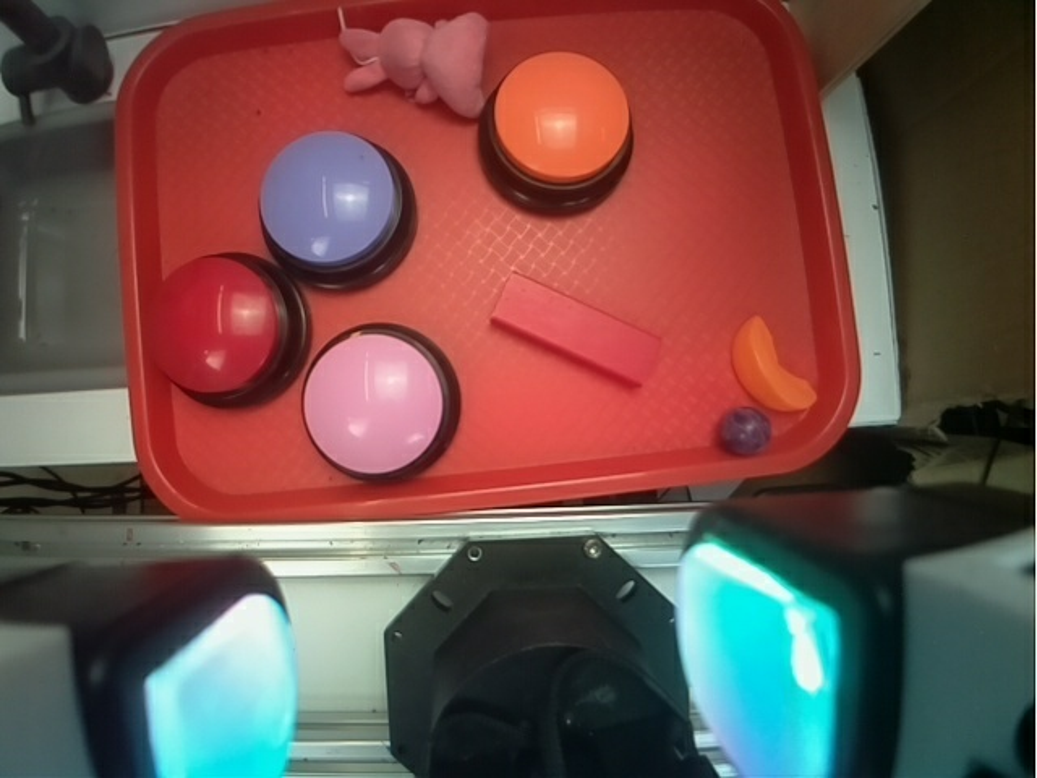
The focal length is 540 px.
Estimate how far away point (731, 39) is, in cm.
30.7
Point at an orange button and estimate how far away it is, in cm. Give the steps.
Location: (559, 117)
Edges: (493, 119), (629, 119)
Size in the image = 629 - 493 = 136 px
Actual size: about 7.0 cm
Depth = focal length * actual size / size in the image = 540 * 7.0 / 136 = 27.8 cm
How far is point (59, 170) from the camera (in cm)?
33.9
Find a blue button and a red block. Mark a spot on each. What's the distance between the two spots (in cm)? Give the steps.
Blue button: at (332, 205), depth: about 27.0 cm
Red block: at (579, 329), depth: about 28.9 cm
Gap in the image plane: about 14.2 cm
Depth gap = 28.9 - 27.0 = 1.9 cm
Distance = sqrt(gap in the image plane^2 + depth gap^2) = sqrt(14.2^2 + 1.9^2) = 14.3 cm
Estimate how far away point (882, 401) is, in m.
0.309
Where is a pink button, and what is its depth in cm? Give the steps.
Location: (376, 401)
Edges: (302, 402), (459, 402)
Size in the image = 459 - 302 = 157 px
Actual size: about 8.2 cm
Depth = focal length * actual size / size in the image = 540 * 8.2 / 157 = 28.2 cm
